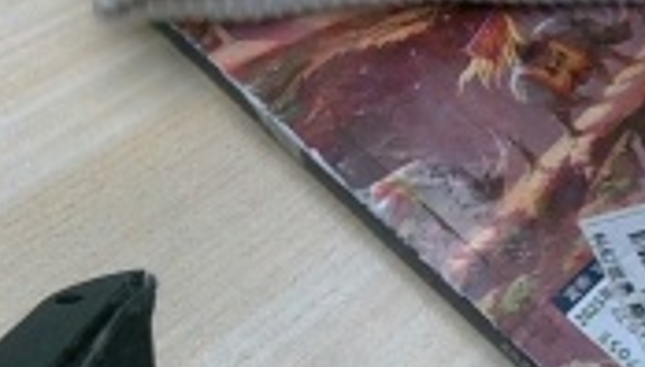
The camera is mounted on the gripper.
<question>Of point 528,12 and point 405,202, which one is farther from the camera?</question>
<answer>point 528,12</answer>
<question>Please tell me the depth of point 239,346 as seen from the camera. Report lengths in cm. A rough figure will do.</question>
<answer>13 cm</answer>
<question>closer one? point 64,50 / point 250,342</question>
<answer>point 250,342</answer>
<question>Estimate depth: point 179,176. Report lengths in cm. A rough figure will do.</question>
<answer>15 cm</answer>
